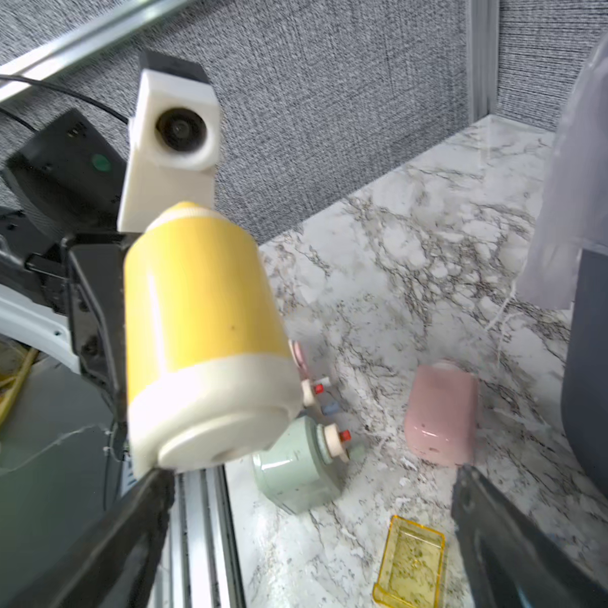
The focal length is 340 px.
The range from the camera to the yellow sharpener @ x=413, y=558 is twenty-nine centimetres.
The distance between the lens and the pink sharpener @ x=444, y=397 is twenty-nine centimetres.
The side offset from the fingertips to the pink sharpener @ x=444, y=397 works out to eleven centimetres to the right.
Laterally, the yellow sharpener @ x=413, y=558 lies away from the gripper tips by nine centimetres to the right.
The vertical component of the yellow sharpener @ x=413, y=558's offset from the gripper axis, in the wrist image, is twenty-three centimetres down.
